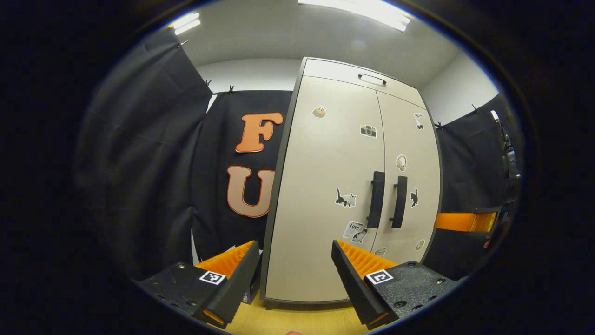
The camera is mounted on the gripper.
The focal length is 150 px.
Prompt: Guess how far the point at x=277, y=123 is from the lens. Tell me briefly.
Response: I'd say 90 centimetres.

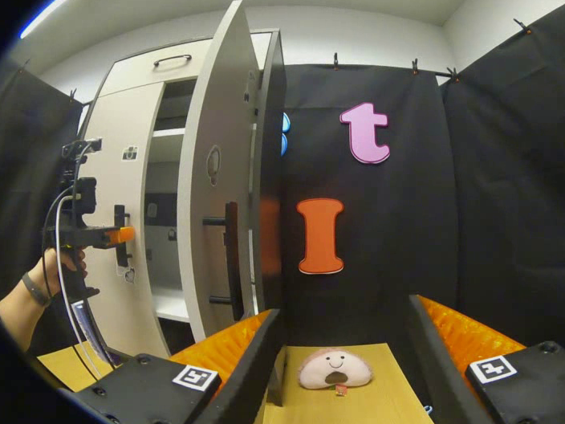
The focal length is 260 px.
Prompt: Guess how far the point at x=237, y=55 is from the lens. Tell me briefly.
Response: I'd say 33 centimetres.

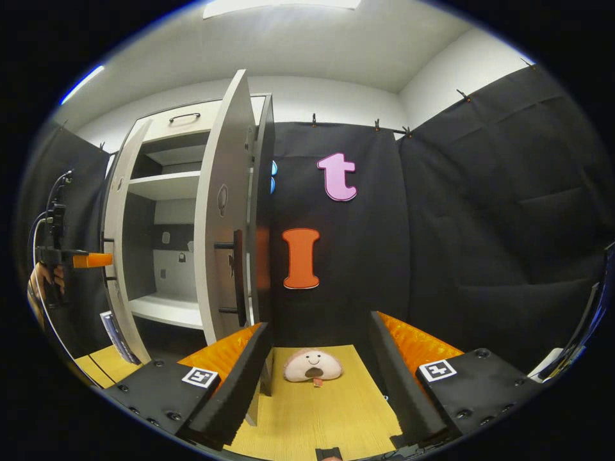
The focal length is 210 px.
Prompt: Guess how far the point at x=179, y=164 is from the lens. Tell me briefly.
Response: I'd say 74 centimetres.

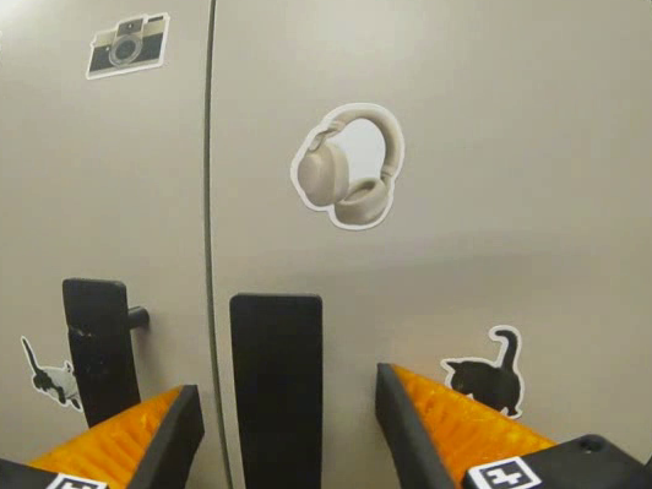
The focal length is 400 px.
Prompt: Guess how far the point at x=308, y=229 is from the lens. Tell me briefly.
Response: I'd say 16 centimetres.

